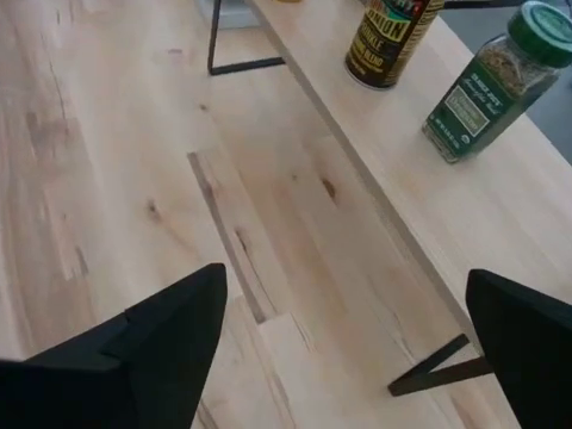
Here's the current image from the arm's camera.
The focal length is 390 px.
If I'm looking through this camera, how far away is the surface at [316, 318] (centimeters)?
36.6 cm
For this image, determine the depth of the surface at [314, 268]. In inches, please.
15.4 in
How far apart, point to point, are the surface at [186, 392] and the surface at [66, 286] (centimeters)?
30.1 cm
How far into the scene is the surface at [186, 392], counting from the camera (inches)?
3.3 in
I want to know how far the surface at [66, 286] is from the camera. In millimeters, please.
335 mm
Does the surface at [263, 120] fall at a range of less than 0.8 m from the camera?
yes
